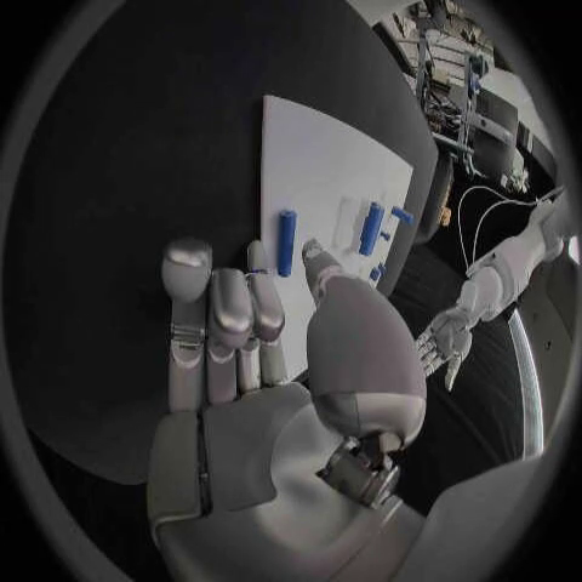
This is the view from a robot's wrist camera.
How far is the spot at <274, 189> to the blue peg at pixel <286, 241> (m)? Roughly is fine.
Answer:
0.04 m
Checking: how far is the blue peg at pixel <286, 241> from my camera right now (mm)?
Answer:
134 mm
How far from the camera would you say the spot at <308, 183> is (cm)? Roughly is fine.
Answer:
14 cm
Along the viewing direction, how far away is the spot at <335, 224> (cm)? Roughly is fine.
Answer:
19 cm
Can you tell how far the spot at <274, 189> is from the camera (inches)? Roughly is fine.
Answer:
5 in
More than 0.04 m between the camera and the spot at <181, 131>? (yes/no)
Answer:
Yes
